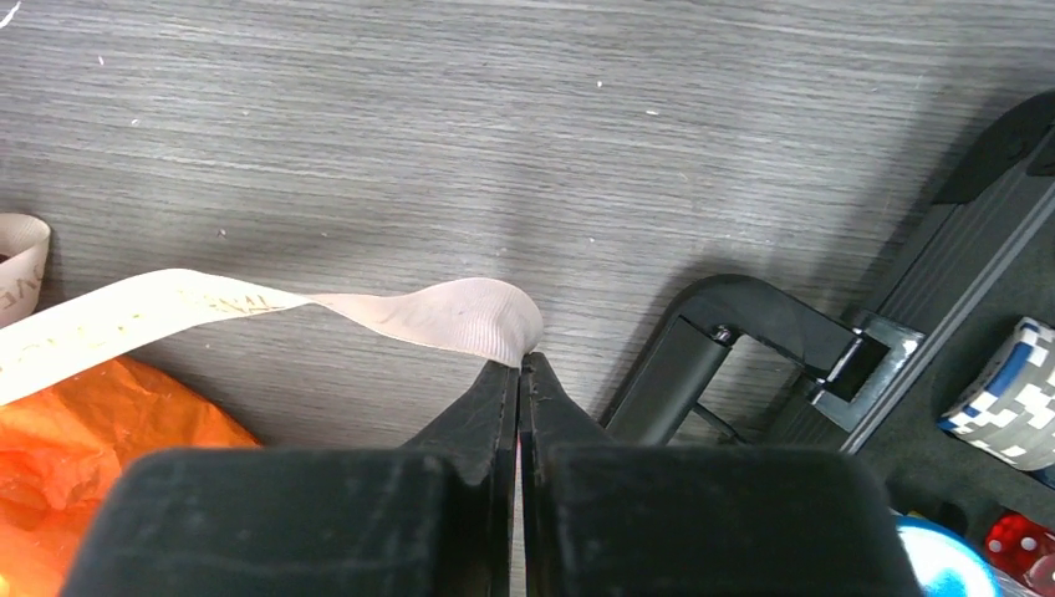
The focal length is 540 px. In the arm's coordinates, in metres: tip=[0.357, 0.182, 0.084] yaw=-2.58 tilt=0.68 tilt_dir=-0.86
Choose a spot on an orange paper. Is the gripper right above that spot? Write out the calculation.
Orange paper: at (118, 413)
Where the gripper would land: (543, 306)
Error right in the image ≈ -0.162 m
Error up in the image ≈ -0.040 m
Image right, in the arm's axes = (cos(yaw), sin(yaw)) = (cos(-2.58), sin(-2.58)) = (-0.846, -0.533)
Image up, in the arm's axes = (-sin(yaw), cos(yaw)) = (0.533, -0.846)
Move = error right · image right + error up · image up = -0.162 · (-0.846, -0.533) + (-0.040) · (0.533, -0.846) = (0.116, 0.120) m
Target = tip + move = (0.357, 0.182) + (0.116, 0.120) = (0.473, 0.302) m
Distance to move = √(0.116² + 0.120²) = 0.167 m
Lined up (within 0.02 m)? 0.167 ≥ 0.02, so no
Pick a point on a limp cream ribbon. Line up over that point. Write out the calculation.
Limp cream ribbon: at (49, 347)
Where the gripper would land: (543, 306)
Error right in the image ≈ -0.168 m
Error up in the image ≈ -0.009 m
Image right, in the arm's axes = (cos(yaw), sin(yaw)) = (cos(-2.58), sin(-2.58)) = (-0.846, -0.533)
Image up, in the arm's axes = (-sin(yaw), cos(yaw)) = (0.533, -0.846)
Move = error right · image right + error up · image up = -0.168 · (-0.846, -0.533) + (-0.009) · (0.533, -0.846) = (0.137, 0.097) m
Target = tip + move = (0.357, 0.182) + (0.137, 0.097) = (0.494, 0.279) m
Distance to move = √(0.137² + 0.097²) = 0.168 m
Already lined up (within 0.02 m)? 0.168 ≥ 0.02, so no
